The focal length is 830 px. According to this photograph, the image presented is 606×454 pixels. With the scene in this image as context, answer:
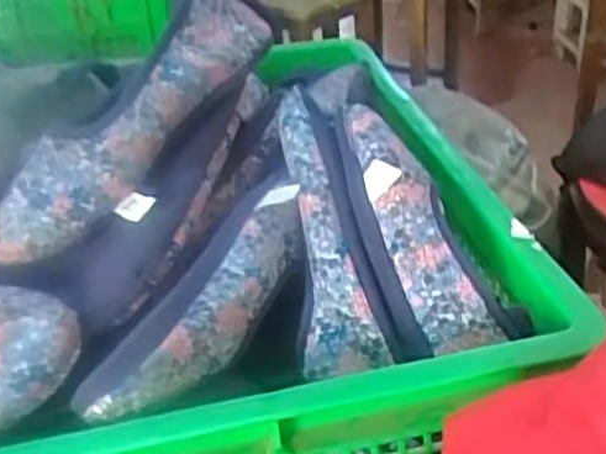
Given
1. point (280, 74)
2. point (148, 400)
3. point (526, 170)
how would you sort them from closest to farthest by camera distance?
1. point (148, 400)
2. point (280, 74)
3. point (526, 170)

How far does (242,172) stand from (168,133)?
7.4 cm

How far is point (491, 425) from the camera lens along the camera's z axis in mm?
379

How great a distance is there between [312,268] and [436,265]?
0.291 ft

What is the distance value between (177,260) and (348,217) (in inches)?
4.80

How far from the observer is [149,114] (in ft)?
1.93

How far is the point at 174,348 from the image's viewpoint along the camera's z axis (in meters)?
0.49

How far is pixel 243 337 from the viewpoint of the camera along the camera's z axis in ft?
1.78

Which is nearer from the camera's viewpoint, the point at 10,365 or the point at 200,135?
the point at 10,365

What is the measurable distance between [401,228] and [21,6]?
2.662 ft

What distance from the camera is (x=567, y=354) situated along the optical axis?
0.49m

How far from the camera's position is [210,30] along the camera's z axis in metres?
0.64

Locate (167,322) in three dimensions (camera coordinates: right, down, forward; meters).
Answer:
(-0.088, 0.062, 0.539)

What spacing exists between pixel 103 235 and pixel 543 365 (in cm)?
29.3

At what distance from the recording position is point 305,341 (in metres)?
0.58

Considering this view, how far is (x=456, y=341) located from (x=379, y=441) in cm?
8.9

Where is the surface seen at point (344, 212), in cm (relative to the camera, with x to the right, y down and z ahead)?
(3.0, -1.0, 58.8)

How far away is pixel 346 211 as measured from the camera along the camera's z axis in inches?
23.04

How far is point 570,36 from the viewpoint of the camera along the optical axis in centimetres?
231.9

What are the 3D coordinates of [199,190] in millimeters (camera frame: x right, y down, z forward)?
(-74, -26, 598)

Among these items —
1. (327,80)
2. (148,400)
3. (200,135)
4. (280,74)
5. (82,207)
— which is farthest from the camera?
(280,74)

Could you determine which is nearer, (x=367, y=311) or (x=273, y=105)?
(x=367, y=311)
